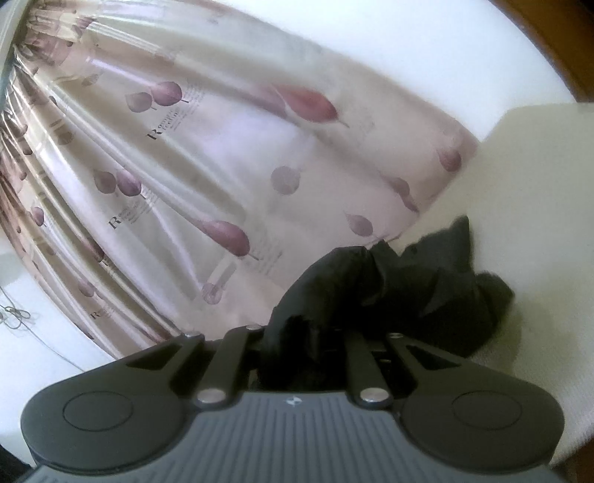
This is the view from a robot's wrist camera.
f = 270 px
* **camera-to-pixel 457,36 distance:** 45.6 cm
* **distance from camera to pixel 65,360:** 121.6 cm
* **deeper of pixel 221,351 and pixel 339,57:** Pixel 339,57
* **pixel 158,216 rearward offset from pixel 176,344:** 79.6 cm
* **distance between pixel 176,344 and pixel 175,299:** 93.4 cm
* **pixel 175,299 depth (from camera):** 91.7 cm
